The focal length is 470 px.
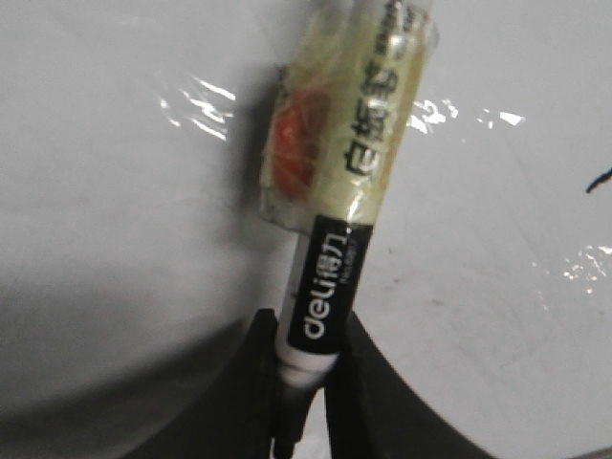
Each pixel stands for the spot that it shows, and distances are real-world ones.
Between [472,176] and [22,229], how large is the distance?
12.0cm

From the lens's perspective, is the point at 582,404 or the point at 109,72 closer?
the point at 109,72

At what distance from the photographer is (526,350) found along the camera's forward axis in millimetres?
175

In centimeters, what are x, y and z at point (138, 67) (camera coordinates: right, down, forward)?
(-3.7, -3.1, 10.4)

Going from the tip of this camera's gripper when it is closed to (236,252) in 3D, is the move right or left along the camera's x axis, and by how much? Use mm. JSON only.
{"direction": "left", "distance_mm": 18}

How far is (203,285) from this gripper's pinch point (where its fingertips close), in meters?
0.031

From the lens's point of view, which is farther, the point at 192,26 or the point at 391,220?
the point at 391,220

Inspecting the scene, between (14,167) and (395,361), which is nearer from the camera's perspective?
(14,167)

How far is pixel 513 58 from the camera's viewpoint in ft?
0.445

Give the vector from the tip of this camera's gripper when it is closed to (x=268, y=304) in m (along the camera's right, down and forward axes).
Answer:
(-0.010, -0.007, 0.015)

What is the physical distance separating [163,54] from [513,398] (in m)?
0.170

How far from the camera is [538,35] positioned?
0.137m

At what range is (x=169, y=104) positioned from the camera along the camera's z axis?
10.8 centimetres

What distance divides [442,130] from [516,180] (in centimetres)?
3.4

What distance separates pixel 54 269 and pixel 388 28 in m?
0.089

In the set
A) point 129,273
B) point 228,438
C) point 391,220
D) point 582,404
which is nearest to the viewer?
point 228,438

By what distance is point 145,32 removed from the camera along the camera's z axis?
0.336 ft

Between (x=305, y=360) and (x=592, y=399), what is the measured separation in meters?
0.169

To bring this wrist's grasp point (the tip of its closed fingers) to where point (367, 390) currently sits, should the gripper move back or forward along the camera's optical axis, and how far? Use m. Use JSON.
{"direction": "back", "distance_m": 0.037}

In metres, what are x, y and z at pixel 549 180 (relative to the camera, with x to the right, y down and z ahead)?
(0.079, -0.010, 0.154)

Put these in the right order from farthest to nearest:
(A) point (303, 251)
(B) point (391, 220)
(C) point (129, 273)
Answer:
(B) point (391, 220), (C) point (129, 273), (A) point (303, 251)

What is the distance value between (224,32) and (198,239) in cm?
5.0

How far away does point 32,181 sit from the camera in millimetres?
103

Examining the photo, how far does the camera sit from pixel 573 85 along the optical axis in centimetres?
14.6

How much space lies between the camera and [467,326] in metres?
0.161

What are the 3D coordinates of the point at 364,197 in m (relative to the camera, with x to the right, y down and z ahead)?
(0.011, -0.002, 0.086)

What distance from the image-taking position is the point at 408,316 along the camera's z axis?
151 mm
